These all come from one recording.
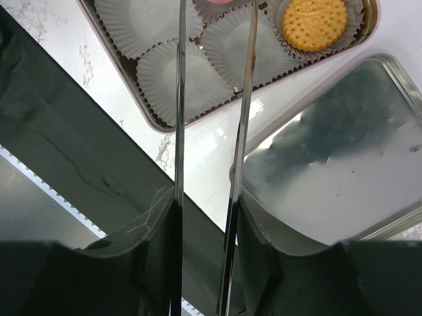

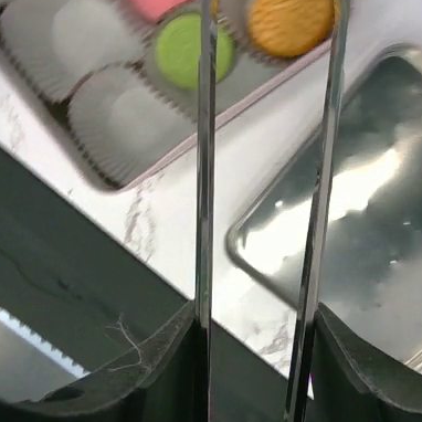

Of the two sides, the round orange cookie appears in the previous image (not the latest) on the right.
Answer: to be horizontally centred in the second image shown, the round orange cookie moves left.
